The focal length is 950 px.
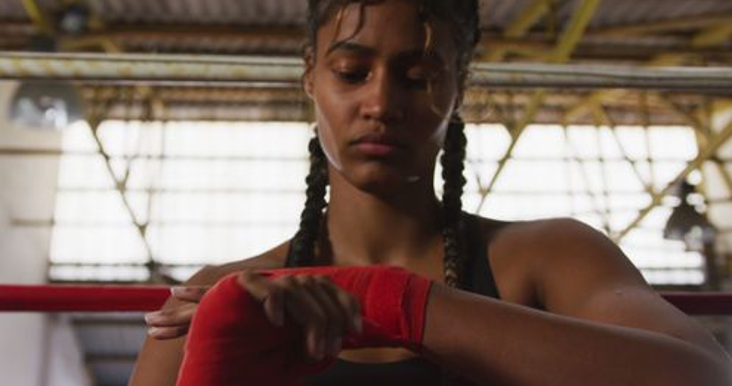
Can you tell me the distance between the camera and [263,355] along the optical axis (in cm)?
80

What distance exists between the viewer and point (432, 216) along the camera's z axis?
4.34ft

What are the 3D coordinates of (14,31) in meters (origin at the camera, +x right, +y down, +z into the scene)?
(-3.21, -1.47, 8.53)

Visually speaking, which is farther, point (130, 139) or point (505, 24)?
point (130, 139)

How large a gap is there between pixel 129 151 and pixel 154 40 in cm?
292

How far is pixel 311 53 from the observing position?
1312mm

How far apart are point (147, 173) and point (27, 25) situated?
9.85 feet

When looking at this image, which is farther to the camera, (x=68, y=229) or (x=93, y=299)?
(x=68, y=229)

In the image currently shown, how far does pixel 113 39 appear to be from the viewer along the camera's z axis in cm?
781

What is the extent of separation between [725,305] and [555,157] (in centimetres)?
1015

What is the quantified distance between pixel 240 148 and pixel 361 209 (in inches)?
404

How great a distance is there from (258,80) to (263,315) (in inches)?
25.9

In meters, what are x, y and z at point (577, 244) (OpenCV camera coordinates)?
(0.25, 0.06, 1.14)

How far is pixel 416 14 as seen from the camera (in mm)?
1174

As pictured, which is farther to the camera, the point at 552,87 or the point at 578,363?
the point at 552,87

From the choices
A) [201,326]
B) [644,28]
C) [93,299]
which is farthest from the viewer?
[644,28]

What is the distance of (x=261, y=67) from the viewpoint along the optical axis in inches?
54.1

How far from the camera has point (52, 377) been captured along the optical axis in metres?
11.9

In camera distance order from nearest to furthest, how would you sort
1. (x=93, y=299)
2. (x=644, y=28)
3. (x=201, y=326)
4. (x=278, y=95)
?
(x=201, y=326), (x=93, y=299), (x=644, y=28), (x=278, y=95)

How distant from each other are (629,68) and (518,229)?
0.42 meters

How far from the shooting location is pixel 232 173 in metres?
11.4

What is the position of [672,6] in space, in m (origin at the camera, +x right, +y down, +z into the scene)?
(2.69, -1.64, 8.42)

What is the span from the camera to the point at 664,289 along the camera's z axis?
38.4 ft
